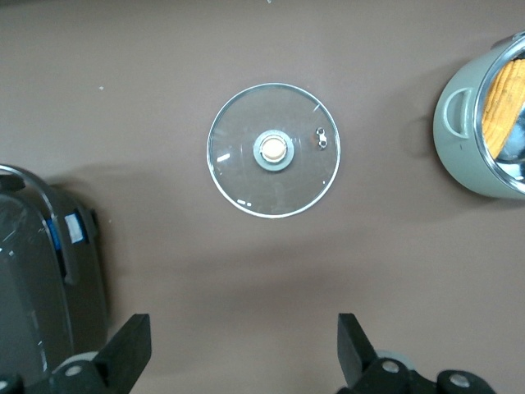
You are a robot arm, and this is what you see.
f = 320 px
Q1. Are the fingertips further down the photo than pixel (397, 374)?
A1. No.

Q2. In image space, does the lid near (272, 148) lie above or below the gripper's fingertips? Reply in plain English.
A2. The lid near (272, 148) appears above the gripper's fingertips in the image.

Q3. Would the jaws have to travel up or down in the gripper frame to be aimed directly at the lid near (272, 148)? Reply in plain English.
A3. To aim directly at the lid near (272, 148), the end effector must shift, in its own frame, up.

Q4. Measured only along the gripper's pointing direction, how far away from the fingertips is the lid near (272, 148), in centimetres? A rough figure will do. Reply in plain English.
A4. Moving straight along its axis, the tool tip reaches the level of the lid near (272, 148) after 39 centimetres.

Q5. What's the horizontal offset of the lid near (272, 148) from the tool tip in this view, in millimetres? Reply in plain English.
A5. The lateral shift required before the jaws line up with the lid near (272, 148) is 23 millimetres right.

